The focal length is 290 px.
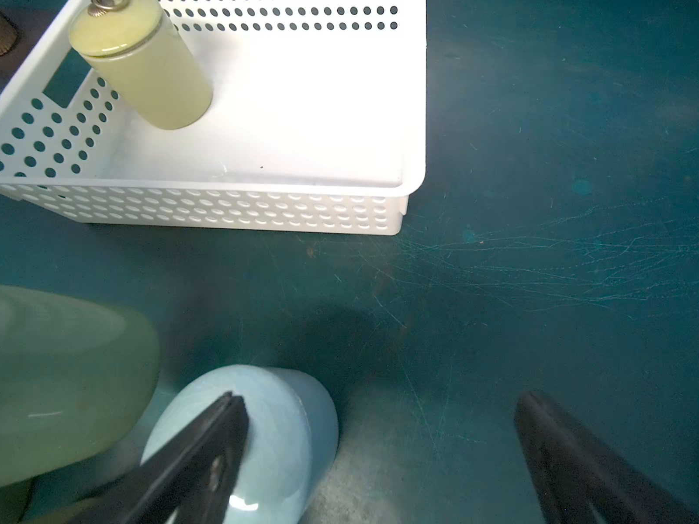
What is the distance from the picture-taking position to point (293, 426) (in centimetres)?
14.6

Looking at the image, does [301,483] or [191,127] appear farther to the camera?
[191,127]

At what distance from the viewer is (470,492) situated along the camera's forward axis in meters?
0.20

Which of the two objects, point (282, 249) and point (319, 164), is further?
point (319, 164)

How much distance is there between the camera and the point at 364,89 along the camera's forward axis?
332 mm

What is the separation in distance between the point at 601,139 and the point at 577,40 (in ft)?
0.48

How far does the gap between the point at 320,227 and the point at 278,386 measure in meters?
0.14

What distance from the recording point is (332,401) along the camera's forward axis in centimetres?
22.2

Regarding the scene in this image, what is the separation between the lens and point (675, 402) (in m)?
0.20

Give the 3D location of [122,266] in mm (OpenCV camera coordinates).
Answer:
(-207, 3, 291)

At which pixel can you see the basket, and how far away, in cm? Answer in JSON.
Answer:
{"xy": [309, 105], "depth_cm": 33.2}

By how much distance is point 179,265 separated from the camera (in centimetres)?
28.5

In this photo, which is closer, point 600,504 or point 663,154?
point 600,504

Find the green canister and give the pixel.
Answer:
[46,376]

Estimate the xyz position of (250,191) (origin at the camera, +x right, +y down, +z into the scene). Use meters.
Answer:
(-0.069, -0.047, 0.214)

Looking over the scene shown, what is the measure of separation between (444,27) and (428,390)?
1.307 feet

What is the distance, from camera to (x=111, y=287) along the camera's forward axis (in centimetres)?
28.5

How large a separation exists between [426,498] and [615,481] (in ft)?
0.59

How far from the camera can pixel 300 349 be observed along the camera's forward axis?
0.25 metres
